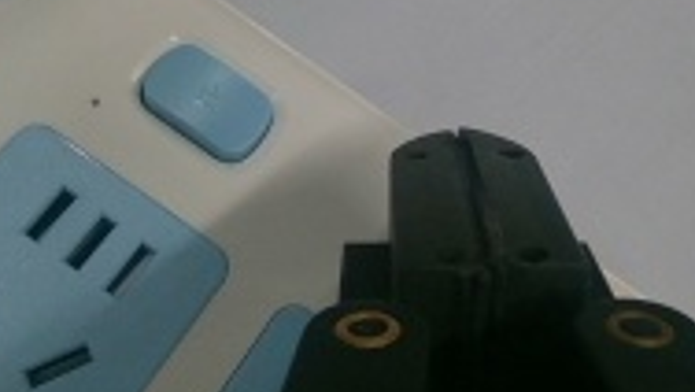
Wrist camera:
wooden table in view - 0
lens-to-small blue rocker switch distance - 0.115 m
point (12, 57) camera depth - 0.112 m
